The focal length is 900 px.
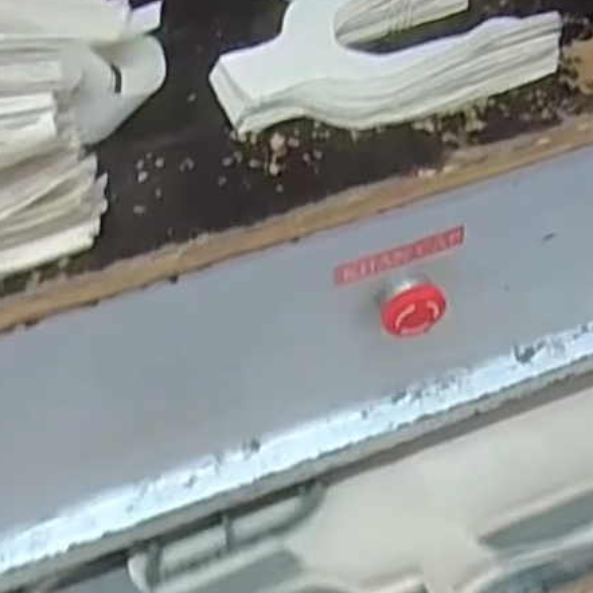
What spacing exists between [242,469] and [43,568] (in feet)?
0.460

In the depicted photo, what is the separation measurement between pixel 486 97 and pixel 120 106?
20.9cm

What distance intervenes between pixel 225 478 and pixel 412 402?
138 millimetres

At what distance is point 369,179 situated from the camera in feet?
1.524

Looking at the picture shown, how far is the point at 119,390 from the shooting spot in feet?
3.003

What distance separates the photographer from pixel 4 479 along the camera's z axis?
0.906 meters

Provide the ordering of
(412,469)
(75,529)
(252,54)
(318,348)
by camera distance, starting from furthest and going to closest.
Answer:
(318,348) → (412,469) → (75,529) → (252,54)

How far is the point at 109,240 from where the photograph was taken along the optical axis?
0.457 m

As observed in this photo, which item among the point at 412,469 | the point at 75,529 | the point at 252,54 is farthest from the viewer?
the point at 412,469

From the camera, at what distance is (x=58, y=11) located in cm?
49.2

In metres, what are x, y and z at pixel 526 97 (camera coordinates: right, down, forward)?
(0.128, -0.111, 0.494)

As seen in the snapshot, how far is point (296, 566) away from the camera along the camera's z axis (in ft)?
2.091

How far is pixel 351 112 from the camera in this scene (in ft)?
1.594

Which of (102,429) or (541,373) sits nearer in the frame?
(541,373)

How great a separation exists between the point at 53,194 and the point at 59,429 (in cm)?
52.4

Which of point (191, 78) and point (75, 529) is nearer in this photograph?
point (191, 78)

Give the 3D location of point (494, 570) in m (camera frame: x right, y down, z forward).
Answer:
(0.133, 0.185, 0.613)

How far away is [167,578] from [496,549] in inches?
8.90

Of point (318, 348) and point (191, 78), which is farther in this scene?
point (318, 348)

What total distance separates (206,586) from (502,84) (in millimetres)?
385

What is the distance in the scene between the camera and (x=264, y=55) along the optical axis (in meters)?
0.509

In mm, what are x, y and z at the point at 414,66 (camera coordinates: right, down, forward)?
(64, -125, 485)

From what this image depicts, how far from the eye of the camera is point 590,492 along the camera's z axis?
638 mm
